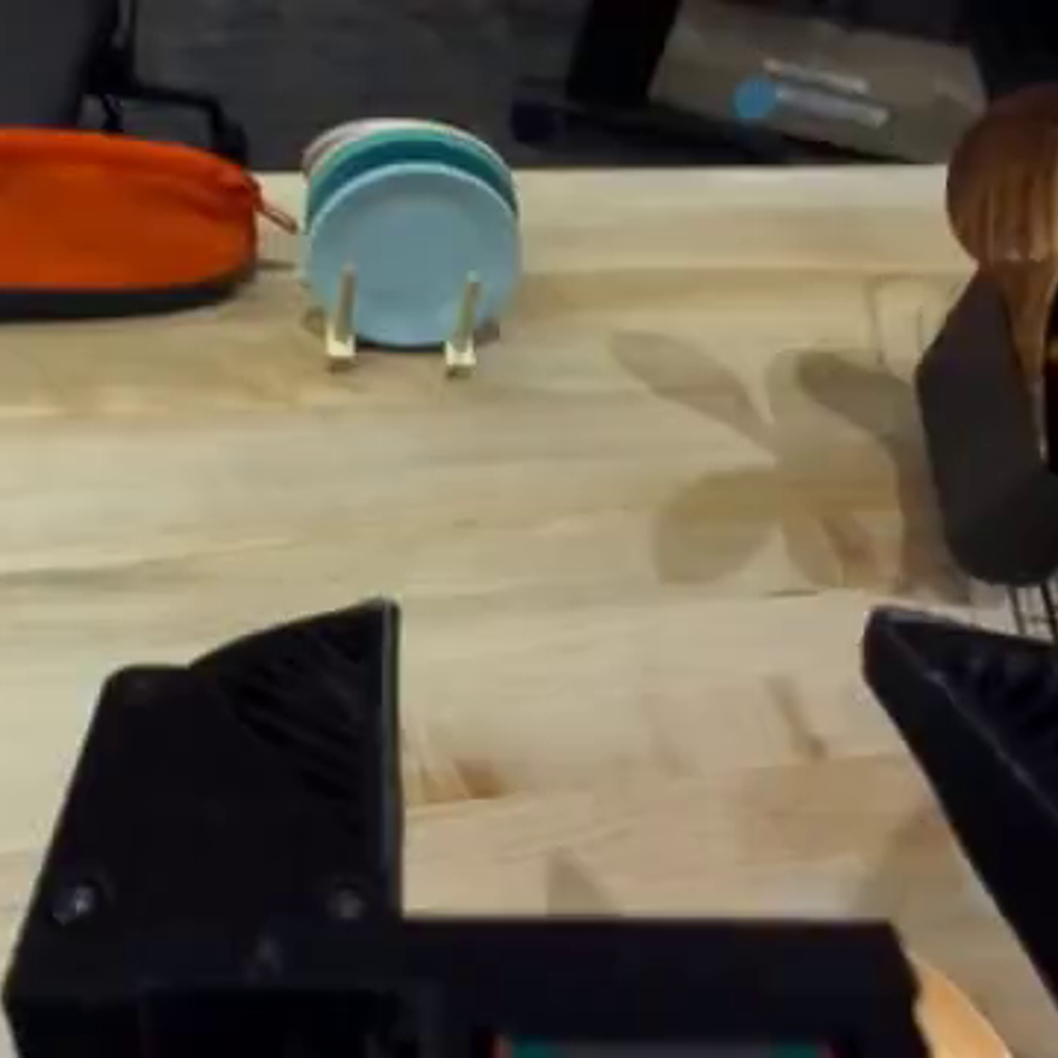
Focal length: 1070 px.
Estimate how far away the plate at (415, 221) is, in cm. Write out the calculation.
Real size: about 11.0 cm
Edges: (310, 254), (518, 254)
Apparent size = 518 - 310 = 208 px
Depth = focal length * real size / apparent size = 1070 * 11.0 / 208 = 56.6 cm
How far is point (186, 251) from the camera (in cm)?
58.6
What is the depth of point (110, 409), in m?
0.583
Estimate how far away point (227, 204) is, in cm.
57.4
